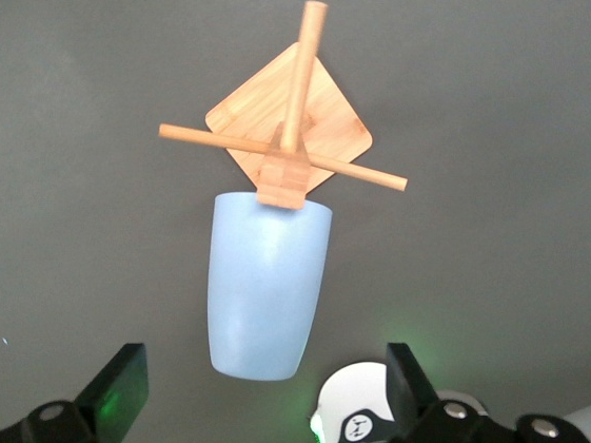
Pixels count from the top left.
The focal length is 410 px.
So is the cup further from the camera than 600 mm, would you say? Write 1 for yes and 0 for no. 0
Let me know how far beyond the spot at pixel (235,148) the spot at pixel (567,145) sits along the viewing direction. 253 mm
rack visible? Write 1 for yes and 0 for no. 1
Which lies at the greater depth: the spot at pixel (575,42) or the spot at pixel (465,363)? the spot at pixel (465,363)
